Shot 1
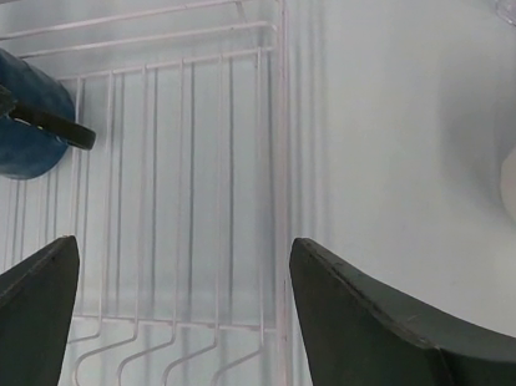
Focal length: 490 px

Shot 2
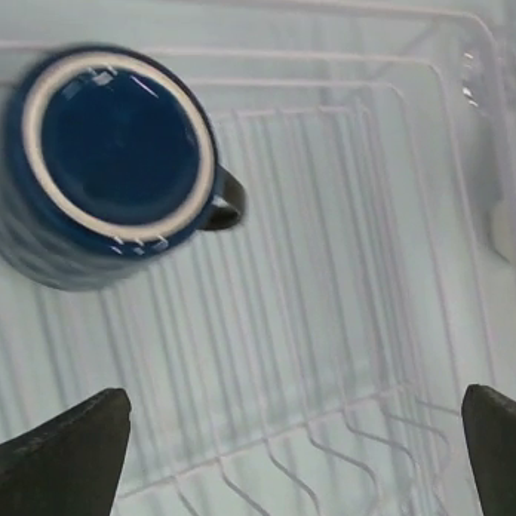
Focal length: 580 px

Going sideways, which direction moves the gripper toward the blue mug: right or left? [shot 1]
Left
